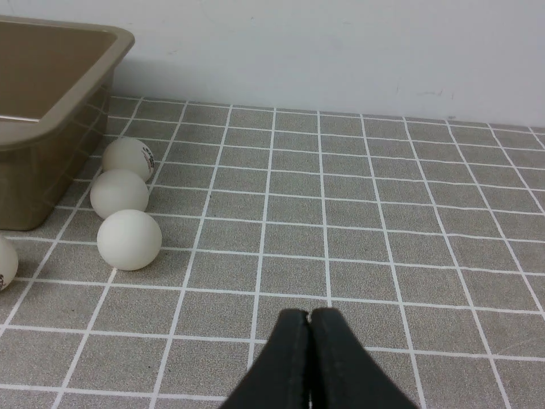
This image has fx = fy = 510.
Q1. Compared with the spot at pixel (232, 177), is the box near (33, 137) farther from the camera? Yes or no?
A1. No.

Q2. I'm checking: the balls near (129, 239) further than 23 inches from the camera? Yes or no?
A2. No.

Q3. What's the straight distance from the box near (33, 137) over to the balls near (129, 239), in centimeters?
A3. 8.2

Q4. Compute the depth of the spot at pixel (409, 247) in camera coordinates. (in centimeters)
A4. 39.0

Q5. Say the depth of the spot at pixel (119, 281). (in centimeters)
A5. 34.3

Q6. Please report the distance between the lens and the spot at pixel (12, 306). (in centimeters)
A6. 32.1

